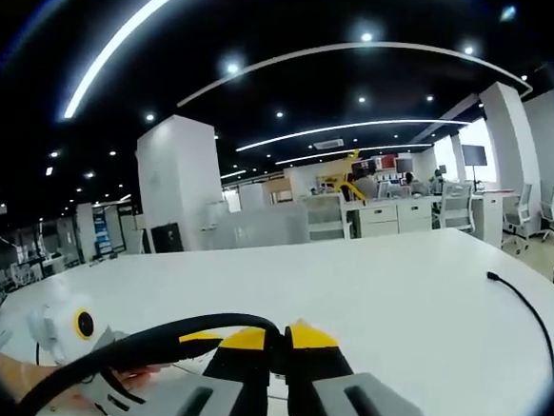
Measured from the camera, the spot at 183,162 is 2.7 m away.
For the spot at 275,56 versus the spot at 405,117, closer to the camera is the spot at 275,56.
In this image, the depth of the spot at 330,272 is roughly 0.4 m.
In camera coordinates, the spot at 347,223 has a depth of 2.1 m.
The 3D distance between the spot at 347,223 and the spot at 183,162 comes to 2.4 m.
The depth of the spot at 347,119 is 4.5 m.
